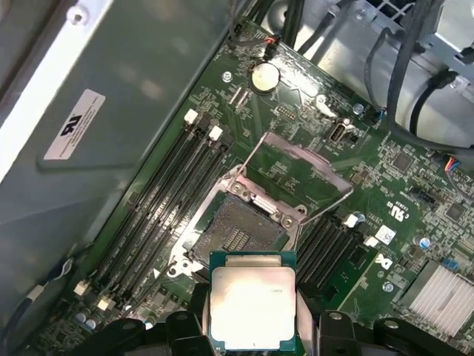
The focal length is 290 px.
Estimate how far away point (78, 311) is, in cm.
23.1
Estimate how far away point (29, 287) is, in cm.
17.7
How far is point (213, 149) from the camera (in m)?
0.219
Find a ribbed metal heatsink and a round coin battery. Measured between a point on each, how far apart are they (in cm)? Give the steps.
Ribbed metal heatsink: at (444, 293), depth ~ 22.3 cm
Round coin battery: at (263, 76), depth ~ 21.3 cm
Gap across the image ~ 21.5 cm
Depth gap = 22.3 - 21.3 = 1.0 cm
Total distance = sqrt(gap across the image**2 + depth gap**2) = sqrt(21.5**2 + 1.0**2) = 21.5 cm
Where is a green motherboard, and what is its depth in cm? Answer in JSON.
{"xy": [437, 237], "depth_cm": 23.0}
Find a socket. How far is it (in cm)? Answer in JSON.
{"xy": [238, 226], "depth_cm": 22.4}
